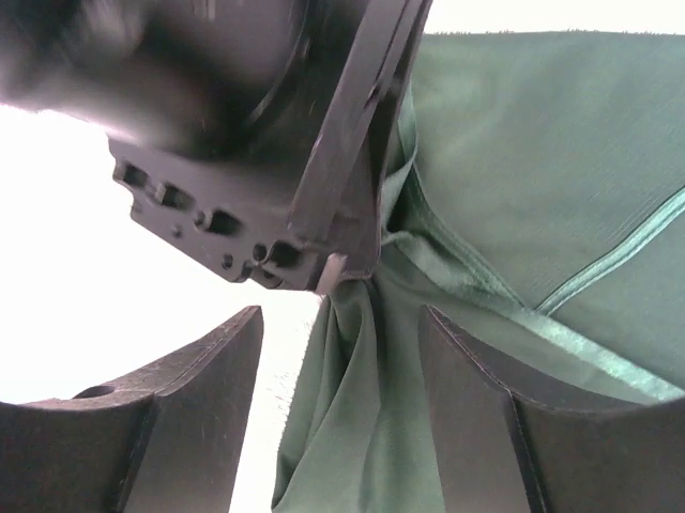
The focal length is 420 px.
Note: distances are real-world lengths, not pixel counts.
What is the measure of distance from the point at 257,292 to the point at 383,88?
0.416 ft

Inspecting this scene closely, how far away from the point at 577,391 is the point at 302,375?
14.3cm

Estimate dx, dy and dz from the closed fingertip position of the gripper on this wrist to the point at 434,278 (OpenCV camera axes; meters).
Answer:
(0.042, -0.011, 0.039)

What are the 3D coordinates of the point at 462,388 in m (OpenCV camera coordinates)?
(0.027, 0.029, 0.095)

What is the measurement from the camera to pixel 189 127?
0.078 m

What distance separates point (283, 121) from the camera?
8.1 cm

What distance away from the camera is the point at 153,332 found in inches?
8.21

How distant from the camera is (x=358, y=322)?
0.191 meters

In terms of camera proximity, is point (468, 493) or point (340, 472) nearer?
point (468, 493)

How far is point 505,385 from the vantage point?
8.0 cm

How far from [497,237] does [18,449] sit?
0.574 feet

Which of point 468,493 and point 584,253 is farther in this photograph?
point 584,253

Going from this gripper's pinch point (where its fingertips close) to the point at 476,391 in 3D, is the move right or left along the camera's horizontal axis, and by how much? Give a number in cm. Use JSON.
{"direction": "right", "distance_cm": 2.9}

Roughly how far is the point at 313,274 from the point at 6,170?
0.208 metres

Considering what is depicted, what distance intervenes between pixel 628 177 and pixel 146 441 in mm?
196

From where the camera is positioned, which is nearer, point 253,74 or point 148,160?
point 253,74

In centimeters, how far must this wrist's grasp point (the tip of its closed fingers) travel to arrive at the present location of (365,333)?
4.4

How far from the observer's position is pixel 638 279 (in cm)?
17.8

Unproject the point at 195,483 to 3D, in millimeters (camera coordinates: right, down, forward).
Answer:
(-30, 45, 85)

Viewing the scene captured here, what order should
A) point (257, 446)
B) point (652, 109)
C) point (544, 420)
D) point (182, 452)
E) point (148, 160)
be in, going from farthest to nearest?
point (257, 446)
point (652, 109)
point (148, 160)
point (182, 452)
point (544, 420)

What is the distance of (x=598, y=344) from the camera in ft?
0.603

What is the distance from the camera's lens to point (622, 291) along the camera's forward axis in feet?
0.588

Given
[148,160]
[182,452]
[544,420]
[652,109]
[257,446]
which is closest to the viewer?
[544,420]

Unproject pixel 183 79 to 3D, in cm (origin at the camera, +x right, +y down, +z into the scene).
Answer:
(-2.6, -3.0, 6.8)

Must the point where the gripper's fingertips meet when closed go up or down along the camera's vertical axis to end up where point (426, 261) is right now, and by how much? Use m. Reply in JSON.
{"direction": "up", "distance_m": 0.019}

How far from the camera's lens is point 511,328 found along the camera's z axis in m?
0.188

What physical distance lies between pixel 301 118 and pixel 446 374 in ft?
0.239
